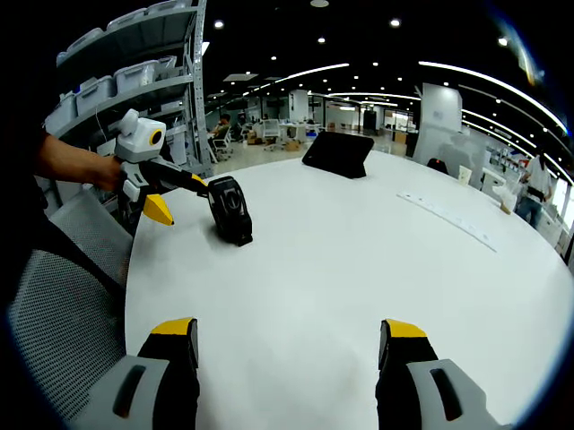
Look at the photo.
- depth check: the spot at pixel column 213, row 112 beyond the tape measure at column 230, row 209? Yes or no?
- Yes.
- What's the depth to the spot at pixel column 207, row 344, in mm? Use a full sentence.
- The camera sees the spot at pixel column 207, row 344 at a depth of 143 mm.
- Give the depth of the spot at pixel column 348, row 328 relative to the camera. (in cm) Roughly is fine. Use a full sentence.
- The estimated depth of the spot at pixel column 348, row 328 from the camera is 16 cm.
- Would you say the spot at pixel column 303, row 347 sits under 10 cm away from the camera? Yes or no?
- No.
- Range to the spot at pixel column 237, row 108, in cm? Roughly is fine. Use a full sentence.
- The spot at pixel column 237, row 108 lies at roughly 502 cm from the camera.
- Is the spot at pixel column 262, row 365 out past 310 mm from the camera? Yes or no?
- No.
